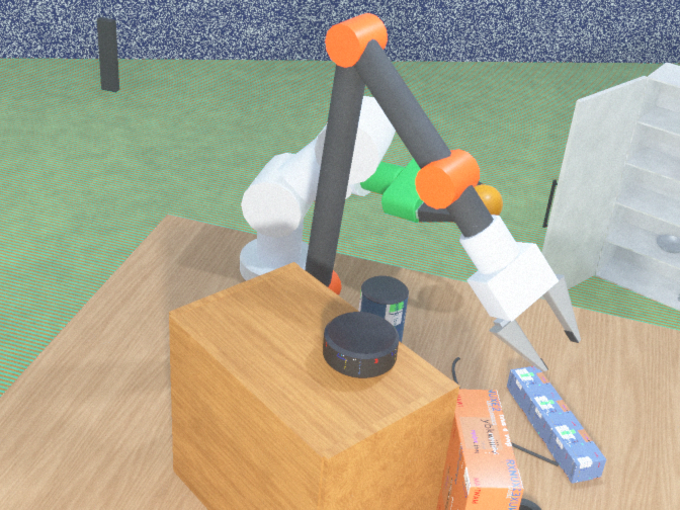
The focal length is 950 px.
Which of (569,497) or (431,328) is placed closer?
(569,497)

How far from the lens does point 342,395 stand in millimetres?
1033

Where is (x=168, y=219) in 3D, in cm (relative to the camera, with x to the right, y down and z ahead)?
(-32.7, -6.8, 180.3)

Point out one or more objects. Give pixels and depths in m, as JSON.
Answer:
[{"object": "box", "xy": [556, 425], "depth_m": 1.351}, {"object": "can", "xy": [360, 344], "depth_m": 1.053}]

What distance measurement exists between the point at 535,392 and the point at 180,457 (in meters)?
0.529

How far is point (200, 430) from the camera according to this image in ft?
3.803

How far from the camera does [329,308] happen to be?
1164mm

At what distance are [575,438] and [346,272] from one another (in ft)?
1.744

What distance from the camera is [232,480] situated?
113.4 centimetres

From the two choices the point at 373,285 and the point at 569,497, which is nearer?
the point at 569,497

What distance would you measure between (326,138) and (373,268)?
0.510 m

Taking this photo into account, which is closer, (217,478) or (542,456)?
(217,478)

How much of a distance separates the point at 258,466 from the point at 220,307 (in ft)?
0.657

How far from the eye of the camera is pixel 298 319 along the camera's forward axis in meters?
1.140

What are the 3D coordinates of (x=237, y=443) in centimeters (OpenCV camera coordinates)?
(-11.8, 21.7, 109.2)

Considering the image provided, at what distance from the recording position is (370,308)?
4.783 ft

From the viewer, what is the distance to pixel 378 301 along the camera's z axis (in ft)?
4.747

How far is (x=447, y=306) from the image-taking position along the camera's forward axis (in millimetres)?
1635
